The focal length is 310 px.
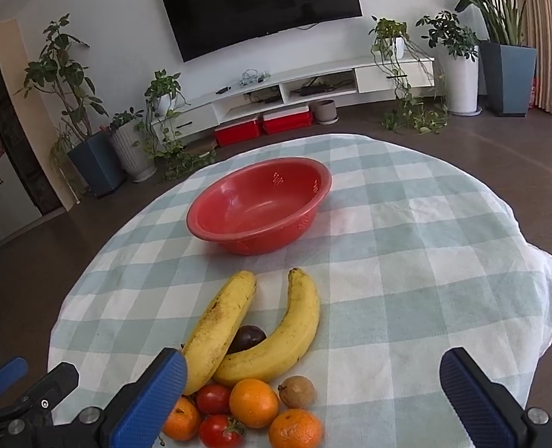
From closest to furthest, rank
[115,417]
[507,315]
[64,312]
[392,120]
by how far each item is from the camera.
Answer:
1. [115,417]
2. [507,315]
3. [64,312]
4. [392,120]

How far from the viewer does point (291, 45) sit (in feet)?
6.66

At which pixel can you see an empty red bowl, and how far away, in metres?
(261,205), 0.477 metres

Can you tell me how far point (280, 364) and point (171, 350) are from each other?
5.99 inches

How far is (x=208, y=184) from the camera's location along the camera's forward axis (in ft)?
2.03

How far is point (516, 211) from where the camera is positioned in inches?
37.83

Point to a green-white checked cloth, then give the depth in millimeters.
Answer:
(412, 266), 293 millimeters

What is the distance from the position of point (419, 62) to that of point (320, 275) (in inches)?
75.21

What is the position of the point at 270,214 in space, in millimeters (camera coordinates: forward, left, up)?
(456, 8, 14)

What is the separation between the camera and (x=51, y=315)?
139.0cm

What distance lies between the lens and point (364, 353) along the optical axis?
235 millimetres

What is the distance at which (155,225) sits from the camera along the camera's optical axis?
54.2 centimetres

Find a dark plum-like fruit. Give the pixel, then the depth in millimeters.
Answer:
(247, 337), 263 millimeters

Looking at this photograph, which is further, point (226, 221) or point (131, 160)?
point (131, 160)

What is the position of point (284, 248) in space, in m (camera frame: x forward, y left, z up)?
(0.377, -0.010, -0.030)

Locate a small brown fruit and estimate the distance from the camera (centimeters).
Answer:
(297, 391), 20.2 centimeters

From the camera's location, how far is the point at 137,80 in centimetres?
219.5

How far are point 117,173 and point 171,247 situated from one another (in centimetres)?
242.9

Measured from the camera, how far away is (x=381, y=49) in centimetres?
165.1

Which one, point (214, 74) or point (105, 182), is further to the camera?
point (105, 182)

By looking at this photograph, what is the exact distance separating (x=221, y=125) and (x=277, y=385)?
7.478 feet
